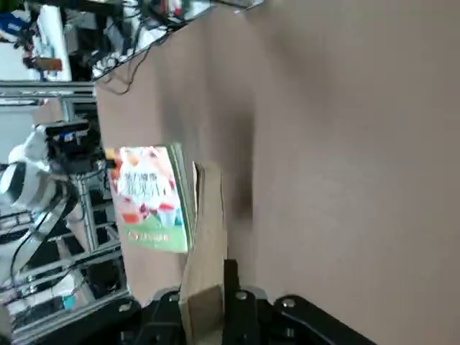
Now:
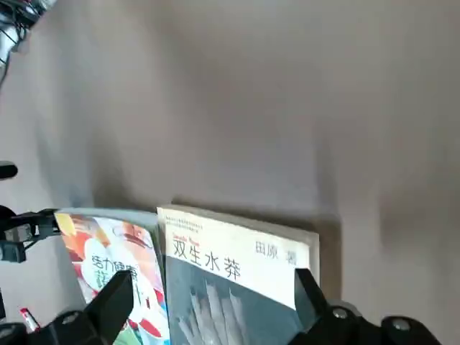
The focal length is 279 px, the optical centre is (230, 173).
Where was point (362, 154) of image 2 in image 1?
[373, 114]
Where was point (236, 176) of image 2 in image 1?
[314, 125]
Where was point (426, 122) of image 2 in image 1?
[398, 101]
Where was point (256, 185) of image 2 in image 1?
[323, 129]
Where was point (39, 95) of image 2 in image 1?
[176, 76]
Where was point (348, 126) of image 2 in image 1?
[368, 101]
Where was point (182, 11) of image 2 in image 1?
[289, 39]
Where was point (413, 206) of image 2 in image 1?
[391, 135]
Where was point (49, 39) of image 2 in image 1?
[189, 41]
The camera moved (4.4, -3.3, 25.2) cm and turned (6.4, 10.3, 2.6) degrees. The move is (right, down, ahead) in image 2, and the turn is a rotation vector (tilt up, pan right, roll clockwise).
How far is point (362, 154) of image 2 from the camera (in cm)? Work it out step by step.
Same point in image 1: (373, 114)
Lens distortion: small
With the camera's turn undone = (373, 114) rotated by (-6.4, -10.3, -2.6) degrees = (311, 144)
Disparity in x = 311 - 362 = -51 px
Pixels from centre = 311 - 230 = 81 px
Depth = (focal length * move right - pixels from centre * move ahead) / disparity = (279 * 4.4 - 81 * 25.2) / (-51) = (1227.6 - 2041.2) / (-51) = -813.6 / (-51) = 16.0 cm
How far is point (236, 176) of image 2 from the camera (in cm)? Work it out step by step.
Same point in image 1: (314, 125)
Lens distortion: small
With the camera's turn undone = (314, 125) rotated by (-6.4, -10.3, -2.6) degrees = (259, 155)
Disparity in x = 259 - 236 = 23 px
Pixels from centre = 259 - 230 = 29 px
Depth = (focal length * move right - pixels from centre * move ahead) / disparity = (279 * 4.4 - 29 * 25.2) / 23 = (1227.6 - 730.8) / 23 = 496.8 / 23 = 21.6 cm
